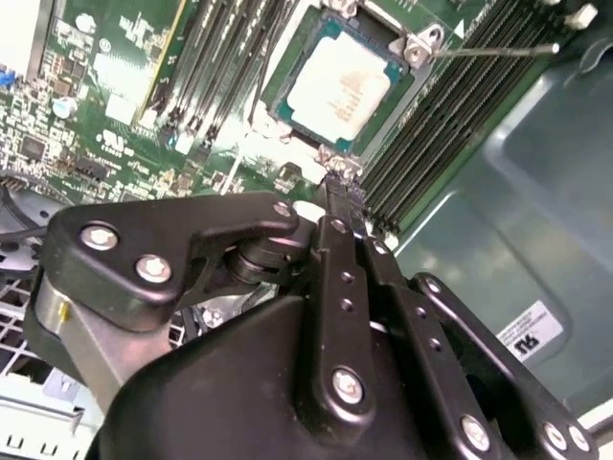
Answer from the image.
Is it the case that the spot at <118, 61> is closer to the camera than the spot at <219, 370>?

nope

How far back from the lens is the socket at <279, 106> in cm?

20.0

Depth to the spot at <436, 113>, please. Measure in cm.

21.0

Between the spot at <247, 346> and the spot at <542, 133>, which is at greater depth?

spot at <542, 133>

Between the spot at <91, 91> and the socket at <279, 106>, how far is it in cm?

9.8

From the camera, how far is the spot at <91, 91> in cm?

19.7

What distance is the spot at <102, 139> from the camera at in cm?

21.1

